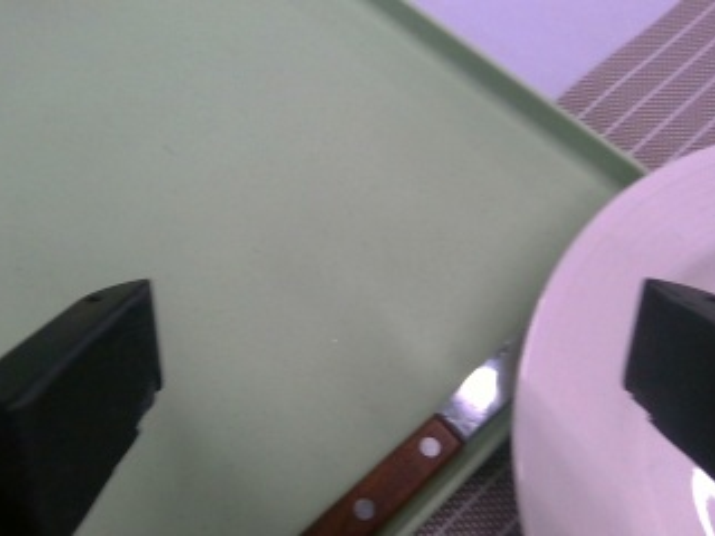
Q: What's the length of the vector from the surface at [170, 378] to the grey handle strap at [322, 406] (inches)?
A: No grey handle strap in view, so I can't say.
Q: Is the distance from the camera to the surface at [179, 222] greater than the distance to the plate? Yes or no?
A: Yes.
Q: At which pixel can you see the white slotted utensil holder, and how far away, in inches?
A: No white slotted utensil holder in view, so I can't say.
Q: Locate the wooden-handled knife with one point.
A: [398, 474]
